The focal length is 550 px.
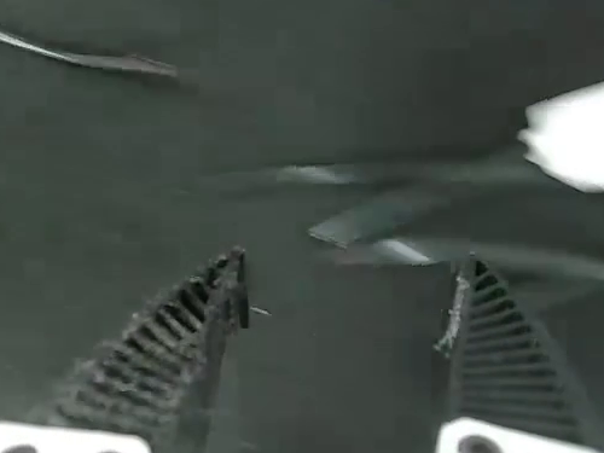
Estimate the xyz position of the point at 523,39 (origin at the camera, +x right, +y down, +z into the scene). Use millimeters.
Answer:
(83, -70, 205)

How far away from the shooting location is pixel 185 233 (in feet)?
0.700

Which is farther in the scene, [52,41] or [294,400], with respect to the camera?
[294,400]

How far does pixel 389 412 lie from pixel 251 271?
8.1 cm

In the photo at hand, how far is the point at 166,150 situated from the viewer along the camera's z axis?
0.681 feet

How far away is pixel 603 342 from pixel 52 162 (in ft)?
0.746

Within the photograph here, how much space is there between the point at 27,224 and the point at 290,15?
12.8 cm

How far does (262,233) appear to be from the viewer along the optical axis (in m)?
0.215

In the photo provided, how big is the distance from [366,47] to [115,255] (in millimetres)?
125

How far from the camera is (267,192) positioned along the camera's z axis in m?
0.212

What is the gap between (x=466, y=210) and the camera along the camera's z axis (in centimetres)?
21.6

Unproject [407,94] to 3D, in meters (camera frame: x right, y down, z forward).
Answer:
(0.040, -0.050, 0.207)

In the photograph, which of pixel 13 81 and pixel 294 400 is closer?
pixel 13 81

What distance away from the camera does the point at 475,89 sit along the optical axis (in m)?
0.207

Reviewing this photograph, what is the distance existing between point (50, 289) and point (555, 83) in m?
0.210

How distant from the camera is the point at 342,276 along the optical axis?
219 mm

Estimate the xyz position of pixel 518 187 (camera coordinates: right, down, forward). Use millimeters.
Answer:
(84, -15, 214)

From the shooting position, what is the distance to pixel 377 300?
0.221 m

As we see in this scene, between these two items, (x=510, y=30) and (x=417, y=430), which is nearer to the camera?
(x=510, y=30)

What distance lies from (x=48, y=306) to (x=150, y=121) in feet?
0.273

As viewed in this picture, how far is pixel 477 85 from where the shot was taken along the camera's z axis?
207mm
